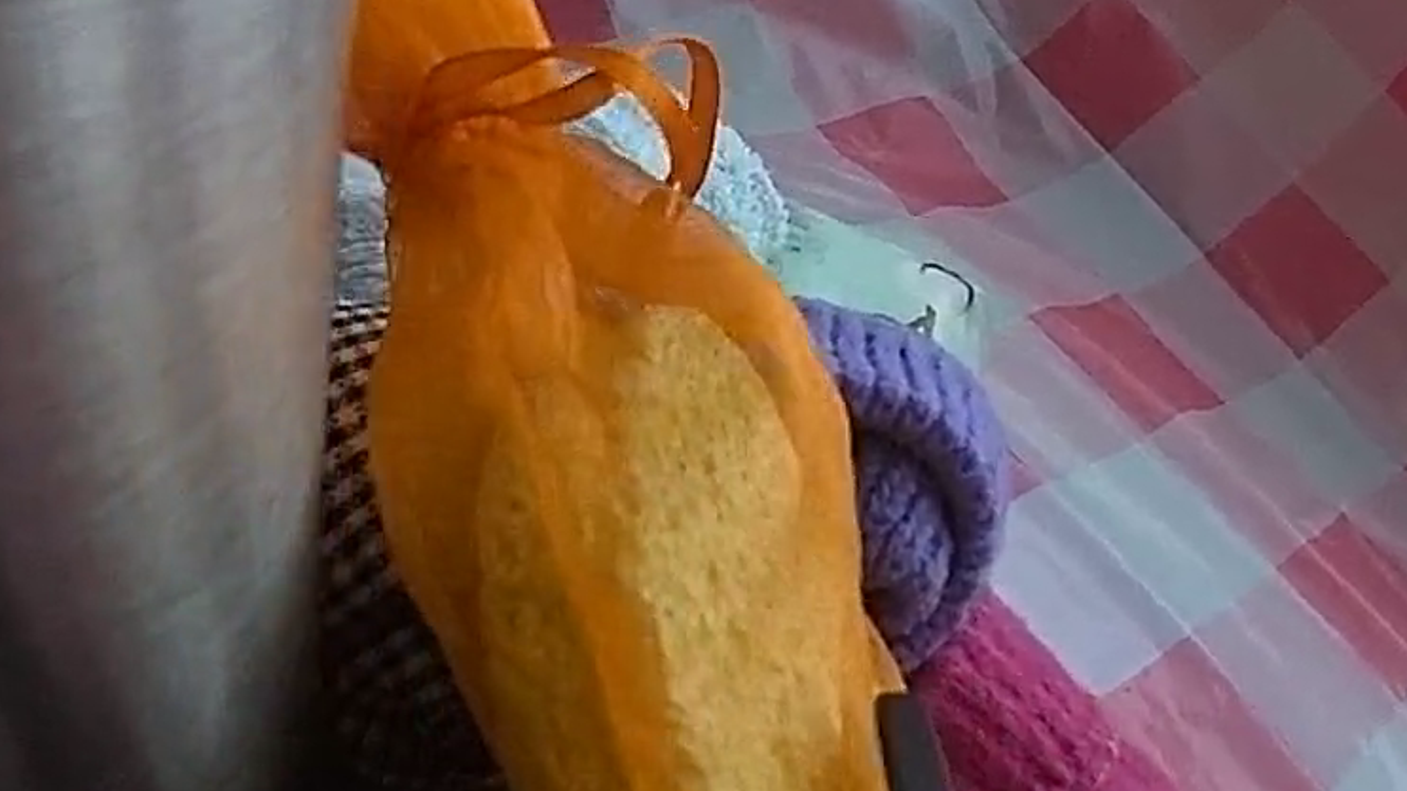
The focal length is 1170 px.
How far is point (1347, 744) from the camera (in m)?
0.264
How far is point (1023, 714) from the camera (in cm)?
17.0
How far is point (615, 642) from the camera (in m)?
0.082
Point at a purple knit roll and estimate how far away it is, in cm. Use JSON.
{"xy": [931, 459], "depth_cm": 16.0}
